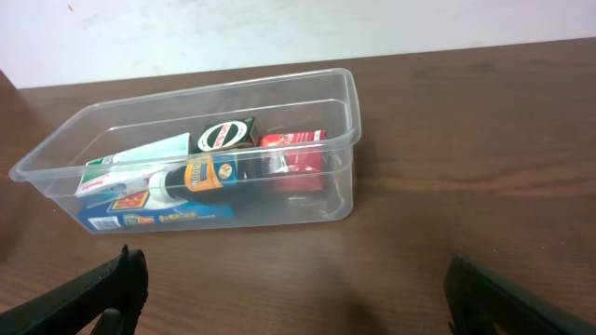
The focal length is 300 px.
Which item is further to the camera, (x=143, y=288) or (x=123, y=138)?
(x=123, y=138)

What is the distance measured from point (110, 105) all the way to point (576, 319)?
0.412 metres

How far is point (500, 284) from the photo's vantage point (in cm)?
7.3

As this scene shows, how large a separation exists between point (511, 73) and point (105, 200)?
0.536m

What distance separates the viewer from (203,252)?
281 mm

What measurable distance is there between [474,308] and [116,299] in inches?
3.80

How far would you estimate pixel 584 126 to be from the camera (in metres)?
0.318

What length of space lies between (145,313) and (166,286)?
2.5cm

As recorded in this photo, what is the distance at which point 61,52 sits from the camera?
71.5 cm

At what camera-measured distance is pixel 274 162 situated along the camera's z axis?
0.231 m

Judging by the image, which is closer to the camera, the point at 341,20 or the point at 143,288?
the point at 143,288

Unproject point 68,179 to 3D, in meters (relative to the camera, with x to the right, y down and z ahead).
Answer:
(-0.203, 0.012, 0.268)

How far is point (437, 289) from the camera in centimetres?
21.6

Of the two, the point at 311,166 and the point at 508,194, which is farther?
the point at 508,194

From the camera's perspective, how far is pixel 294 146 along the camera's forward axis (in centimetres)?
22.0

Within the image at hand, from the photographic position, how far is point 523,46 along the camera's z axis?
483mm

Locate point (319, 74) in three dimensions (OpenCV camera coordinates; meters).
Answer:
(0.025, -0.093, 0.308)

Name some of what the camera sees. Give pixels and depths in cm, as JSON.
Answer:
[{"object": "blue box", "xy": [154, 219], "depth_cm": 29.7}, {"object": "container", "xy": [342, 177], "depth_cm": 23.7}, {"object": "yellow label", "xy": [207, 174], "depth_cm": 25.0}]
